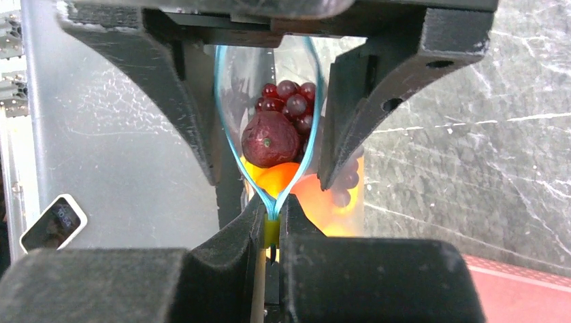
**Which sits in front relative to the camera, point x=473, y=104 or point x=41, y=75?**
That's point x=473, y=104.

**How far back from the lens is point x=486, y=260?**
Point x=486, y=260 sits about 40.9 cm away.

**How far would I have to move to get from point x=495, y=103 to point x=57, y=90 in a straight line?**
That's roughly 76.1 cm.

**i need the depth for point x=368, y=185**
It's 45.4 cm away.

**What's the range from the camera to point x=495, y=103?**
About 41.1 cm from the camera.

